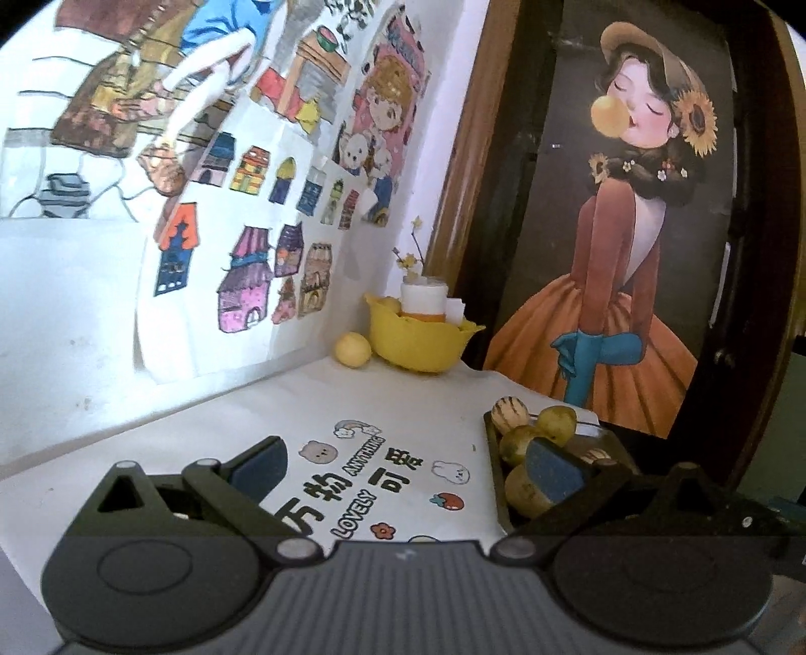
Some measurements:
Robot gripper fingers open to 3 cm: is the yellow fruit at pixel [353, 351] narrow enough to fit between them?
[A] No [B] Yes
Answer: [A] No
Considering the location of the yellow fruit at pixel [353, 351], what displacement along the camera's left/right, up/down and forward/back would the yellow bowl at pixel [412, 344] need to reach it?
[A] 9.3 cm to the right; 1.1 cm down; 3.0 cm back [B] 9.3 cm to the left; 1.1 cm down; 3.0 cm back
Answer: [B] 9.3 cm to the left; 1.1 cm down; 3.0 cm back
